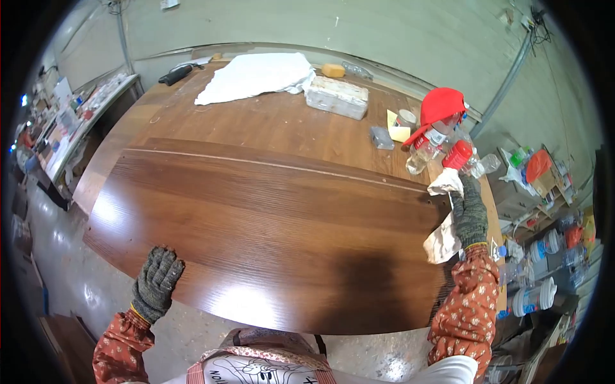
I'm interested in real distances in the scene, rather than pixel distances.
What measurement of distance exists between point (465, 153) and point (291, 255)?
0.720 m

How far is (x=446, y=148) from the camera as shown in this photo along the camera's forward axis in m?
0.742

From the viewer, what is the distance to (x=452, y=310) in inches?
9.40

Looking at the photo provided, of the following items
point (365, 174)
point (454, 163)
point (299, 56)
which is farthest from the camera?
point (299, 56)

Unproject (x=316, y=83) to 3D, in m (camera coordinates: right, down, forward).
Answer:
(0.031, -0.430, 0.673)

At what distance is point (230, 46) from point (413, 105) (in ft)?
4.017

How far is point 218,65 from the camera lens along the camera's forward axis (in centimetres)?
95.8

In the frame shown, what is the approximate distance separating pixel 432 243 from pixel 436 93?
455 millimetres

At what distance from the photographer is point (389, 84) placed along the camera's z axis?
979mm

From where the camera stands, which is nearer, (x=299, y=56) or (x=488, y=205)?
(x=488, y=205)

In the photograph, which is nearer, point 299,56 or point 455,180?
point 455,180

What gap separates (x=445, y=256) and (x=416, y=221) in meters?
0.113

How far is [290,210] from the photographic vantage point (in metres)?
0.384

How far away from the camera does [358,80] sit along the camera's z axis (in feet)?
3.156

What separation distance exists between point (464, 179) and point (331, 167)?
0.307 metres

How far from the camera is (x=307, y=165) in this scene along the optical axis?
450 mm

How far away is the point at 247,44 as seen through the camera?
0.962 metres

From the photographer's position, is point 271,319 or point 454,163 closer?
point 271,319

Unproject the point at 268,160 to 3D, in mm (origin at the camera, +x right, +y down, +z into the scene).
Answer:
(-94, -80, 444)

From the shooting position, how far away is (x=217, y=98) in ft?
2.417

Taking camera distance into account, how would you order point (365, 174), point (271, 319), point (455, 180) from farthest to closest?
1. point (365, 174)
2. point (455, 180)
3. point (271, 319)

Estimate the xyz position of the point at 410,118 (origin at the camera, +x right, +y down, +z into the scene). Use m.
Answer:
(0.396, -0.299, 0.650)

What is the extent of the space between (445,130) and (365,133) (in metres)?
0.306
